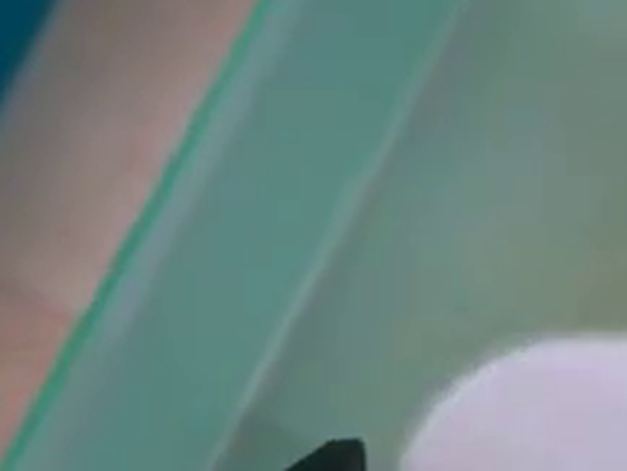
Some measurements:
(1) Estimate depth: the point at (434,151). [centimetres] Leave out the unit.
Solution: 17.1
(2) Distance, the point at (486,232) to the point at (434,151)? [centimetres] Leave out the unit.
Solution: 1.8
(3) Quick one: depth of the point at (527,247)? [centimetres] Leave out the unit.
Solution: 16.5
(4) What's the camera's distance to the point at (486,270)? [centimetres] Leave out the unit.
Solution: 16.6
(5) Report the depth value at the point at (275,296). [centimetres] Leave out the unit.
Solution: 17.3
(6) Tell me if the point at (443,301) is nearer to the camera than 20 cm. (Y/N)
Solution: Y.
